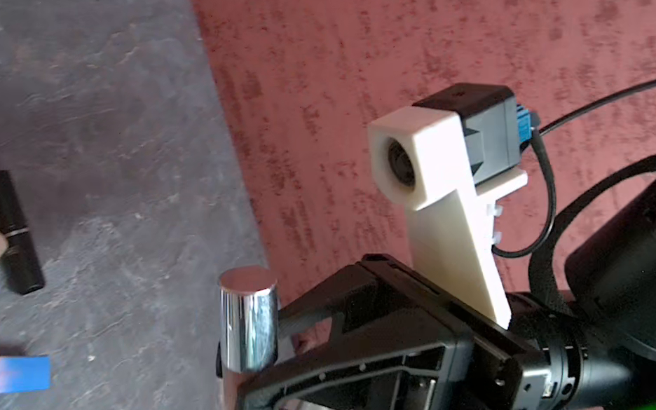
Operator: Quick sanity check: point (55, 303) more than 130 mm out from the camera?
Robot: yes
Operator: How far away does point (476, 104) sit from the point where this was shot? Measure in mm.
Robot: About 185 mm.
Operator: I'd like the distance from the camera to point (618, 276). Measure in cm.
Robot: The depth is 22.7 cm.
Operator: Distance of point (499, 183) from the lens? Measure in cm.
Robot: Maybe 19.6 cm.
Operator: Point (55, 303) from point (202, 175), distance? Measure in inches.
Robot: ~11.2 in
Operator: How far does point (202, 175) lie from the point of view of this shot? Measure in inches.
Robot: Approximately 22.4 in.
